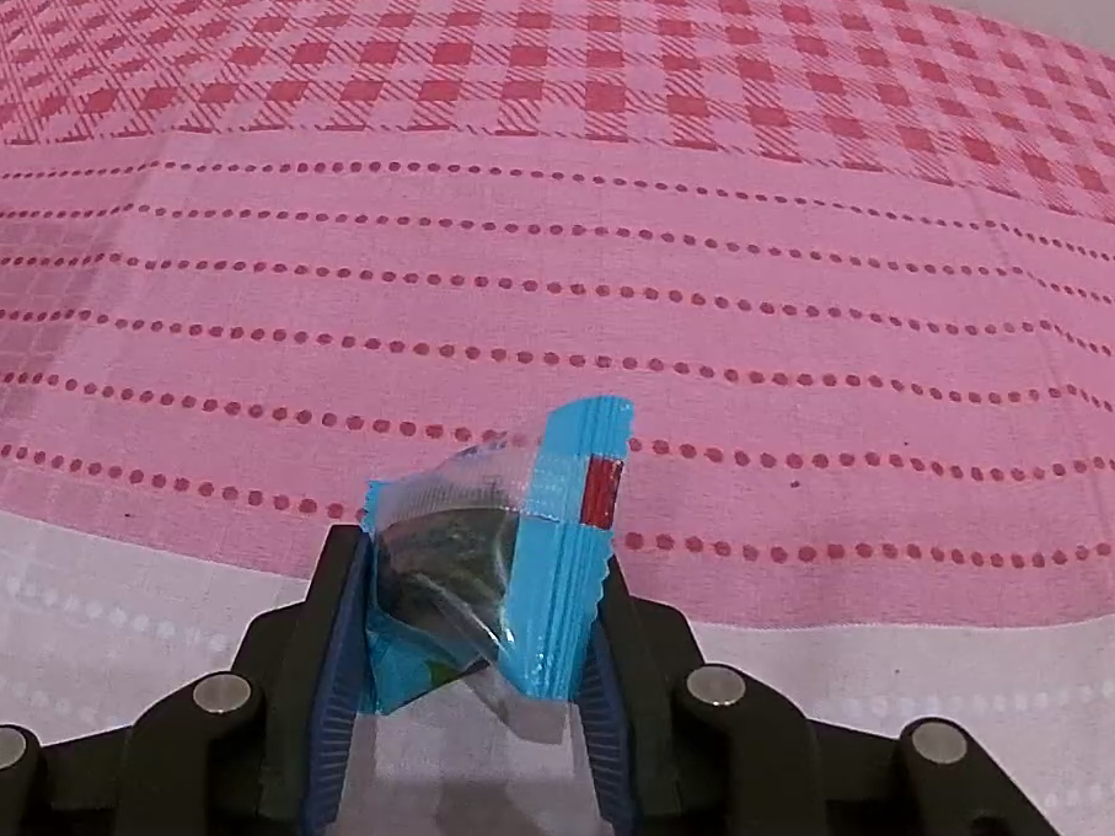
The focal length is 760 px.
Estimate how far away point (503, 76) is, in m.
0.226
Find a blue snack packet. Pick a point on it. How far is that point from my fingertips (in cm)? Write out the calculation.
Where the fingertips would meet: pixel (474, 558), depth ≈ 12.9 cm
Blue snack packet: pixel (491, 548), depth ≈ 10.2 cm
Forward = object depth - fingertip depth = 10.2 - 12.9 = -2.7 cm
Right of the fingertips ≈ 0.2 cm
Down from the fingertips ≈ -0.9 cm
Straight-line distance = √(forward² + right² + down²) = √((-2.7)² + 0.2² + (-0.9)²) = 2.9 cm
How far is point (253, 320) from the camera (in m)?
0.167
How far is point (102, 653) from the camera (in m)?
0.118
